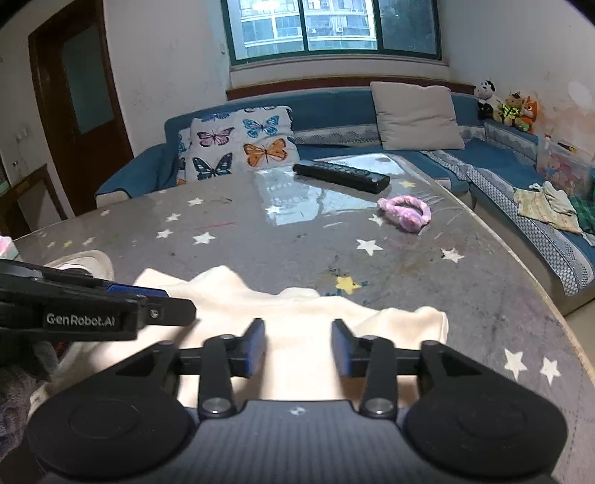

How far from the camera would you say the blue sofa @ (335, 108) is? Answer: 1.54 metres
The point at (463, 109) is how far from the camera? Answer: 1.52 metres
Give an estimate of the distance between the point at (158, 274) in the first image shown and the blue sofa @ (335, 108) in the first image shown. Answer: 1.64 metres
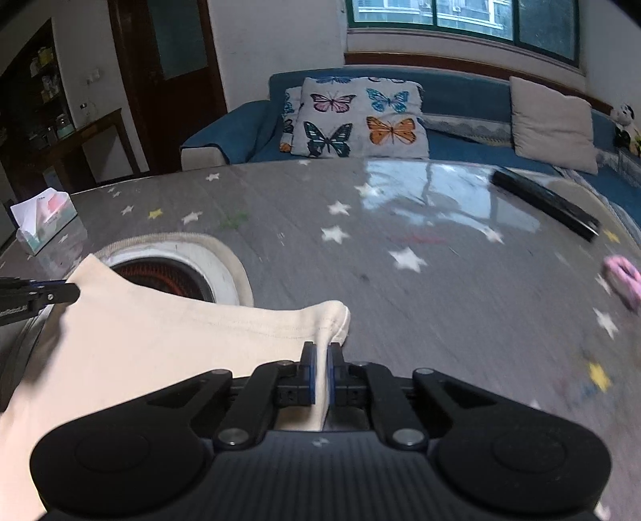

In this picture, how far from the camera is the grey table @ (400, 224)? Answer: 0.28 metres
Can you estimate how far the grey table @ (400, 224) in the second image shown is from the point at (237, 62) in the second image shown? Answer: 1.85 metres
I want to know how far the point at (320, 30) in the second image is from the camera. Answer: 1.31 metres
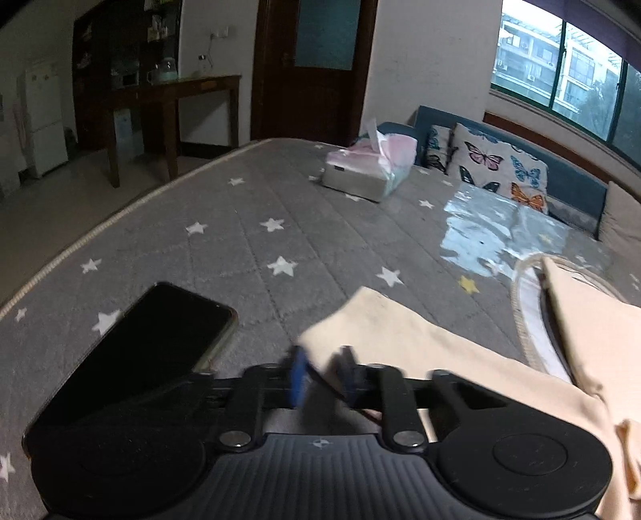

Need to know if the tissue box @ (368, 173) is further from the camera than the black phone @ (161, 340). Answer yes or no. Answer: Yes
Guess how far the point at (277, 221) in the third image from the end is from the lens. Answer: 0.34 metres
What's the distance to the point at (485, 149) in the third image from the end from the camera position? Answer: 1.43 metres
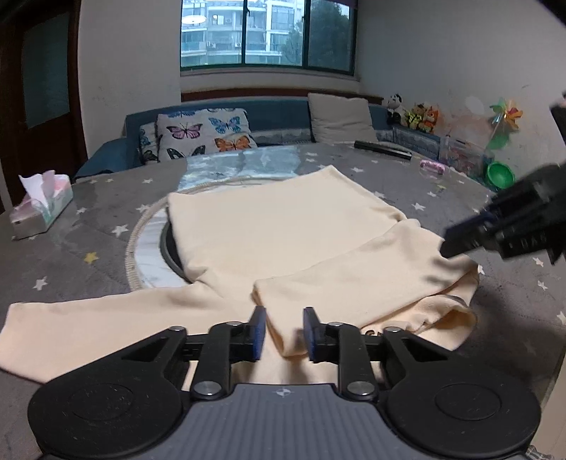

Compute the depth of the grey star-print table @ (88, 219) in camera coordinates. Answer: 0.31 metres
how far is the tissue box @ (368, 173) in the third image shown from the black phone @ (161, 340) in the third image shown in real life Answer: 0.29 metres
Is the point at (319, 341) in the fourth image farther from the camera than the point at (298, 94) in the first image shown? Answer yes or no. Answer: No
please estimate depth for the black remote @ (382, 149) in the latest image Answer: 0.64 metres
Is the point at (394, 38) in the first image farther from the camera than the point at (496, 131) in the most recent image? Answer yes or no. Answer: Yes
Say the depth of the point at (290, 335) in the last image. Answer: 0.16 metres
